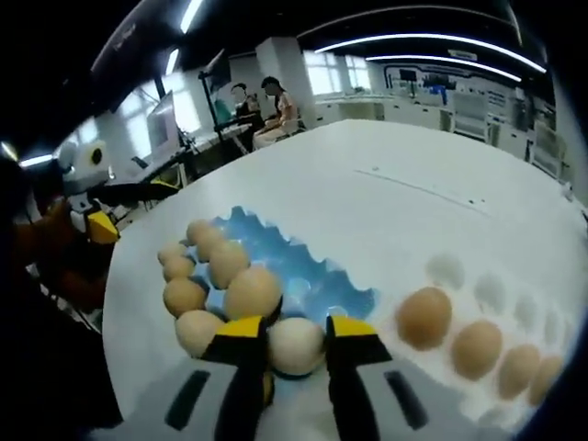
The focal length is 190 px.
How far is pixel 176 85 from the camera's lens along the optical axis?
266.0 centimetres

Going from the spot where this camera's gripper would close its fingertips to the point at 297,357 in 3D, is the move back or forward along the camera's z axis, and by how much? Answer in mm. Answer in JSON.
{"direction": "back", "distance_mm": 43}

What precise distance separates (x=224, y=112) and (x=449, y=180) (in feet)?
5.735

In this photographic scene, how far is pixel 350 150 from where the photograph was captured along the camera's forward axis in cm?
47.8

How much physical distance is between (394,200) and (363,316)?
202mm

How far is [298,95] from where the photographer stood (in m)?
3.423

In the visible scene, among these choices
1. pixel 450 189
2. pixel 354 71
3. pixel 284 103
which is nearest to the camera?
pixel 450 189

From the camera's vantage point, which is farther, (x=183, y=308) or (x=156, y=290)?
(x=156, y=290)

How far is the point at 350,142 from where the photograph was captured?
0.535 metres

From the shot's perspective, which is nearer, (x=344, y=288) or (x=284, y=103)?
(x=344, y=288)

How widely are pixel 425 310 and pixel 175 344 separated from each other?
0.224m

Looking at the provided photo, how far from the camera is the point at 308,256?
0.180 meters

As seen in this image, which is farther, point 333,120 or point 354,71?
point 354,71

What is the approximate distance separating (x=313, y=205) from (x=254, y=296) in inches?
7.80

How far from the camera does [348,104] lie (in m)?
2.572

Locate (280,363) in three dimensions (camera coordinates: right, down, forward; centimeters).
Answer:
(-0.8, 7.4, 8.6)

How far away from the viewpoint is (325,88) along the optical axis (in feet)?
14.323

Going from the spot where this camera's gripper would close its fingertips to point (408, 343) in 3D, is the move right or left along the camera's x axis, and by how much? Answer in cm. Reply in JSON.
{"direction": "right", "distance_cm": 6.0}

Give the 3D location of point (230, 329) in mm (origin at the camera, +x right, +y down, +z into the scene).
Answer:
(-33, 50, 82)

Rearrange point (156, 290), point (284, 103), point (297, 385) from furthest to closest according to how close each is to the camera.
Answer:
point (284, 103)
point (156, 290)
point (297, 385)

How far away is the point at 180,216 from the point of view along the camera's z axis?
0.380m

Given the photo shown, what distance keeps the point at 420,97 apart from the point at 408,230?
255.0 centimetres

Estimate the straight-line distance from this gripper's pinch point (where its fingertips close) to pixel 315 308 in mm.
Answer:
12

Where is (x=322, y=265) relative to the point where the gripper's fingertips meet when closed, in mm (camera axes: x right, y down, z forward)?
(12, -21, 42)

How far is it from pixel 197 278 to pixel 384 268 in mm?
188

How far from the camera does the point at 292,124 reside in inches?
78.34

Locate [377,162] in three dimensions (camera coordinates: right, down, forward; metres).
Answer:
(0.179, -0.145, 0.385)
